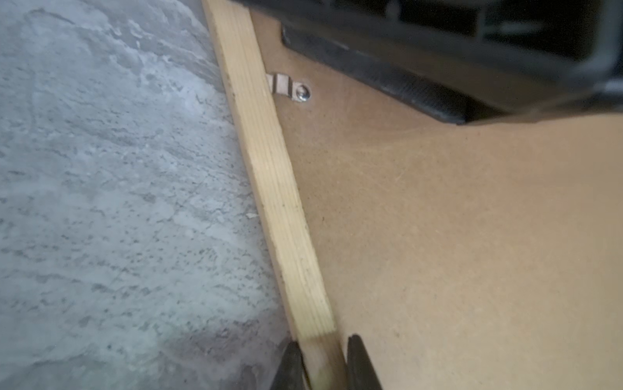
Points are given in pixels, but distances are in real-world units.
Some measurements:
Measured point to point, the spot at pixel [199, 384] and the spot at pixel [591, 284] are two hundred eight millimetres apart.
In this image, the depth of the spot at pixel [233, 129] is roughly one hundred fourteen millimetres.
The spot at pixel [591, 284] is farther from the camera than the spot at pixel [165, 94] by thirty-two millimetres.
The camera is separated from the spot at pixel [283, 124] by one hundred eight millimetres.
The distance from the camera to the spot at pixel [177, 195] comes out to one hundred five millimetres.
